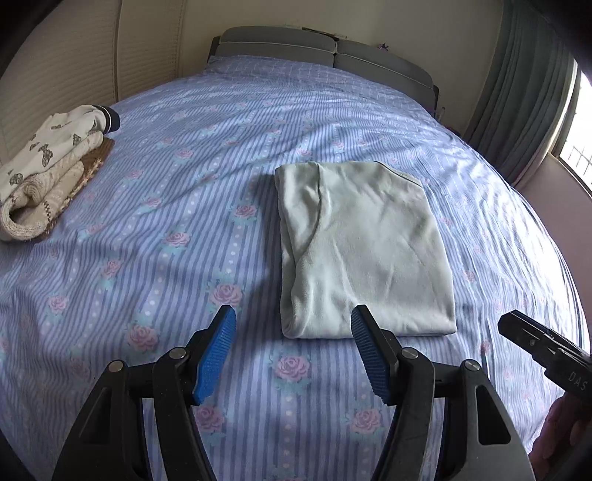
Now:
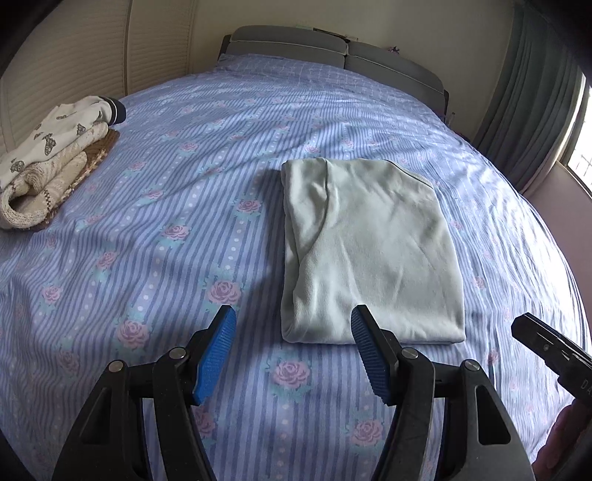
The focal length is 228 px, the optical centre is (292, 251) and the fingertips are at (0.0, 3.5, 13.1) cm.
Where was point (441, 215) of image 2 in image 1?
[431, 213]
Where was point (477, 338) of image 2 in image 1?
[468, 329]
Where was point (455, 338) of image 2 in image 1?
[446, 330]
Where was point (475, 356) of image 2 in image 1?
[468, 347]
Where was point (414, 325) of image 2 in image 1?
[405, 319]
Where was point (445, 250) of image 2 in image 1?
[434, 246]
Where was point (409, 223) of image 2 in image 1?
[399, 222]
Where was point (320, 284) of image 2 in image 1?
[316, 284]
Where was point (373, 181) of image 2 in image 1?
[364, 183]
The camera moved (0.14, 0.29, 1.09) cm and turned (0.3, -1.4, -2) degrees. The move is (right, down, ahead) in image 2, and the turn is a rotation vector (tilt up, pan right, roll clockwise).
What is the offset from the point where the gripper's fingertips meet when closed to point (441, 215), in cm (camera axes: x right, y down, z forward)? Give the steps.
Match in image 1: (431, 213)
Lens distortion: too large to triangulate
Depth by eye: about 20.0 cm
Right of the camera: about 15.7 cm
Down from the camera: about -3.8 cm
From the fingertips = (right, down, depth) - fingertips = (15.7, -3.8, 20.0) - (0.0, 3.5, 13.1) = (15.7, -7.3, 6.9) cm
Is that point where the fingertips would close? no
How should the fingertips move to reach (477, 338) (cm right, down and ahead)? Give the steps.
Match in image 1: (468, 329)
Lens distortion: too large to triangulate
Depth by eye: about 15.2 cm
Right of the camera: about 17.7 cm
Down from the camera: about 8.4 cm
From the fingertips = (right, down, depth) - fingertips = (17.7, 8.4, 15.2) - (0.0, 3.5, 13.1) = (17.7, 4.9, 2.1) cm
Is that point where the fingertips would close? no
